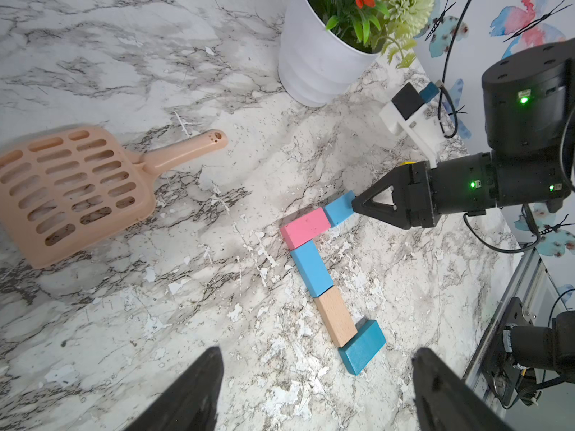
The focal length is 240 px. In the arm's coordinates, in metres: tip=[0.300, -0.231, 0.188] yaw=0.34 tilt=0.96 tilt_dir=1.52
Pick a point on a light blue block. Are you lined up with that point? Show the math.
Light blue block: at (338, 210)
Where the gripper would land if lowered straight down: (230, 337)
Error right in the image ≈ 0.118 m
Error up in the image ≈ 0.146 m
Image right, in the arm's axes = (cos(yaw), sin(yaw)) = (cos(0.34), sin(0.34)) = (0.943, 0.333)
Image up, in the arm's axes = (-sin(yaw), cos(yaw)) = (-0.333, 0.943)
Move = error right · image right + error up · image up = 0.118 · (0.943, 0.333) + 0.146 · (-0.333, 0.943) = (0.063, 0.177) m
New position = tip + move = (0.300, -0.231) + (0.063, 0.177) = (0.363, -0.054) m
Distance to move = √(0.063² + 0.177²) = 0.188 m
Lined up (within 0.02 m)? 0.188 ≥ 0.02, so no
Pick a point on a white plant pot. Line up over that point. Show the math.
White plant pot: at (321, 65)
Where the gripper would land if lowered straight down: (230, 337)
Error right in the image ≈ 0.053 m
Error up in the image ≈ 0.286 m
Image right, in the arm's axes = (cos(yaw), sin(yaw)) = (cos(0.34), sin(0.34)) = (0.943, 0.333)
Image up, in the arm's axes = (-sin(yaw), cos(yaw)) = (-0.333, 0.943)
Move = error right · image right + error up · image up = 0.053 · (0.943, 0.333) + 0.286 · (-0.333, 0.943) = (-0.045, 0.287) m
New position = tip + move = (0.300, -0.231) + (-0.045, 0.287) = (0.255, 0.056) m
Distance to move = √((-0.045)² + 0.287²) = 0.291 m
Lined up before moving (within 0.02 m)? 0.291 ≥ 0.02, so no
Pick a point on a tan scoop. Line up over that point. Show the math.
Tan scoop: at (67, 189)
Where the gripper would land if lowered straight down: (230, 337)
Error right in the image ≈ -0.144 m
Error up in the image ≈ 0.104 m
Image right, in the arm's axes = (cos(yaw), sin(yaw)) = (cos(0.34), sin(0.34)) = (0.943, 0.333)
Image up, in the arm's axes = (-sin(yaw), cos(yaw)) = (-0.333, 0.943)
Move = error right · image right + error up · image up = -0.144 · (0.943, 0.333) + 0.104 · (-0.333, 0.943) = (-0.170, 0.050) m
New position = tip + move = (0.300, -0.231) + (-0.170, 0.050) = (0.130, -0.181) m
Distance to move = √((-0.170)² + 0.050²) = 0.177 m
Lined up before moving (within 0.02 m)? 0.177 ≥ 0.02, so no
